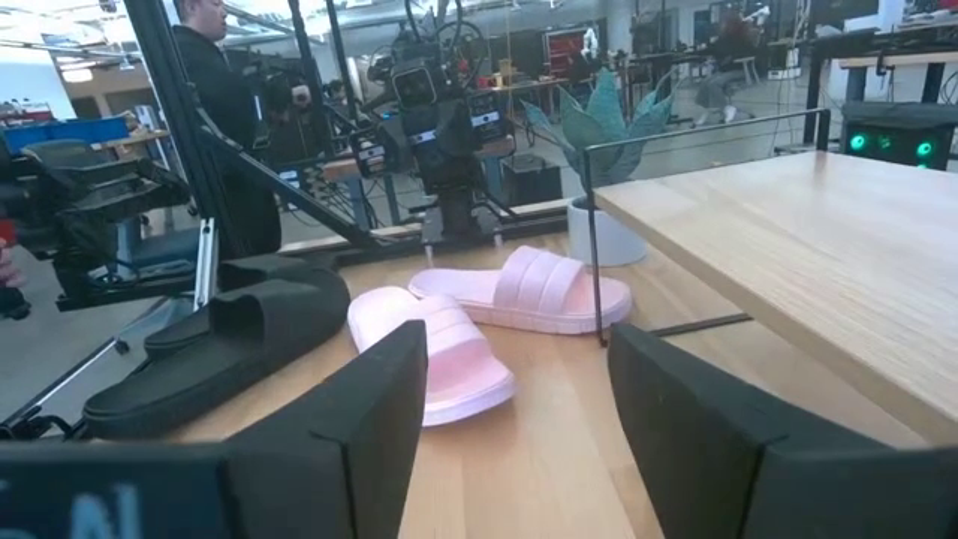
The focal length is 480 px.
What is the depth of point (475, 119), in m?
0.579
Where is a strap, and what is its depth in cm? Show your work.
Pixel: (541, 274)
Edge pixels: (500, 272), (568, 293)
Size in the image = sqrt((568 - 500)^2 + (293 - 272)^2) = 71 px
Real size ≈ 7.2 cm
Depth = focal length * real size / size in the image = 480 * 7.2 / 71 = 48.7 cm
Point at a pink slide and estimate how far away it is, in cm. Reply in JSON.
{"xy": [470, 382], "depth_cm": 38.1}
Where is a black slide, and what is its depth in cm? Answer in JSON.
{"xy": [277, 316], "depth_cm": 49.5}
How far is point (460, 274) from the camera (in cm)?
57.7
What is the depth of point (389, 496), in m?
0.076
